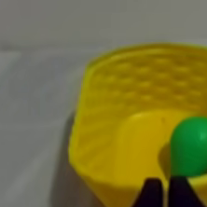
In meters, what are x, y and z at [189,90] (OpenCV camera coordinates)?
(0.123, -0.020, 0.506)

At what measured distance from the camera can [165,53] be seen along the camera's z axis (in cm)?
48.0

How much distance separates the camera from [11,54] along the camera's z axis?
735 millimetres

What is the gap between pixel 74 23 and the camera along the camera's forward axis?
69.9cm

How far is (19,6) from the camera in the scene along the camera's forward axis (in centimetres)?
68.7

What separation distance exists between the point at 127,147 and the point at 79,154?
137 mm

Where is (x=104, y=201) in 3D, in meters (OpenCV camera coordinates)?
(0.000, 0.099, 0.356)

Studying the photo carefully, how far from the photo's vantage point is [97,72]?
469 mm

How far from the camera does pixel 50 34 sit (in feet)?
2.355

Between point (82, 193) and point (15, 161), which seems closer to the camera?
point (82, 193)

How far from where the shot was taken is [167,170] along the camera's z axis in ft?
1.480

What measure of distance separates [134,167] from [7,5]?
1.404 feet

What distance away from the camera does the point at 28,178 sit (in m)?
0.478

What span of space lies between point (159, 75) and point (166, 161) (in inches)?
4.84

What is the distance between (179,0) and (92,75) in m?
0.288

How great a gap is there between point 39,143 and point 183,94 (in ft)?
0.729

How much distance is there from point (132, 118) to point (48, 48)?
29.0 centimetres

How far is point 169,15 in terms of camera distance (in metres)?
0.666

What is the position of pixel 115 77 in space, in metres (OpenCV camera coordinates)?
(0.016, -0.035, 0.492)
